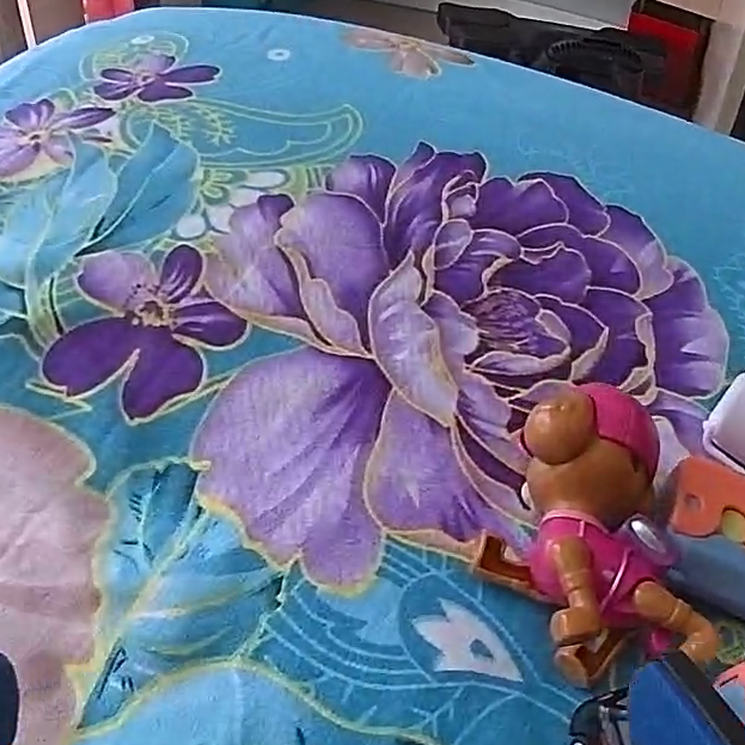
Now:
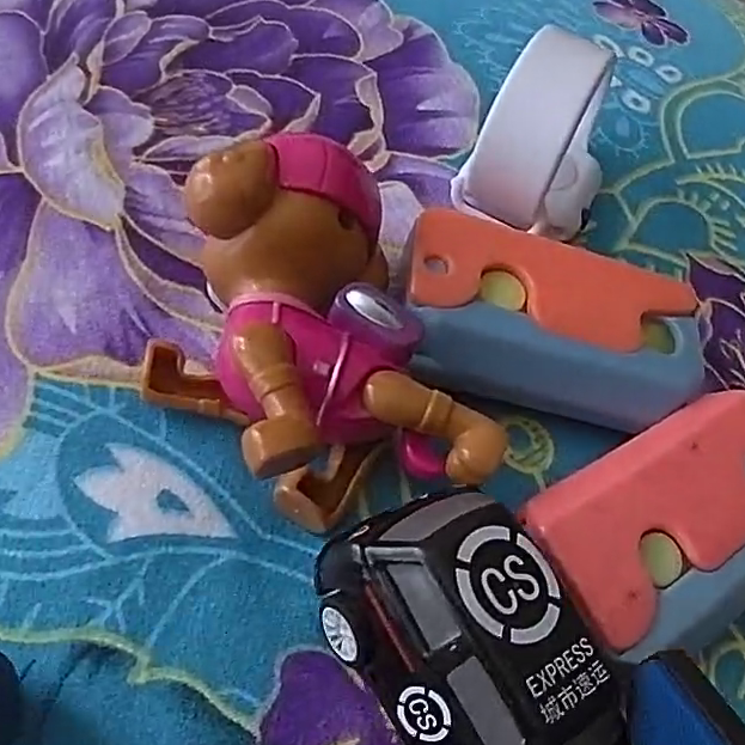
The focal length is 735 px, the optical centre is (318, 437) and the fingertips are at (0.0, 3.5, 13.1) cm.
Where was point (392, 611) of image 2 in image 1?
out of view
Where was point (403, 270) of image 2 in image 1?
[666, 500]
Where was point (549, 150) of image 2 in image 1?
out of view
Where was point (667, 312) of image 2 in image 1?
out of view
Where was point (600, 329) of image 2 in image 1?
out of view
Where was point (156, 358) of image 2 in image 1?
[487, 544]
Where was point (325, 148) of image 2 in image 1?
[628, 404]
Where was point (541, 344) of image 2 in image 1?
out of view
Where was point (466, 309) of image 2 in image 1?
[708, 538]
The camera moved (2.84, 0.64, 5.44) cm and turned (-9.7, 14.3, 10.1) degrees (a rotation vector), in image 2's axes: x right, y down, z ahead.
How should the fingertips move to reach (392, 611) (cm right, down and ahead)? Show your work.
Match in image 1: out of view, so can't triangulate
Estimated depth ~ 10.7 cm
Right of the camera = (x - centre x) * depth / focal length = (392 - 318) * 10.7 / 735 = 1.1 cm
Down from the camera = (y - centre y) * depth / focal length = (611 - 437) * 10.7 / 735 = 2.5 cm
From the fingertips = (right, down, depth) - fingertips = (1.1, 2.5, 10.7) - (0.0, 3.5, 13.1) = (1.1, -1.0, -2.4) cm
Between the fingers? maybe
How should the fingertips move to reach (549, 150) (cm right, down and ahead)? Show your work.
Match in image 1: out of view, so can't triangulate
Estimated depth ~ 15.0 cm
Right of the camera ~ 5.2 cm
Down from the camera ~ -6.4 cm
From the fingertips = (right, down, depth) - fingertips = (5.2, -6.4, 15.0) - (0.0, 3.5, 13.1) = (5.2, -9.9, 1.9) cm
Between the fingers? no
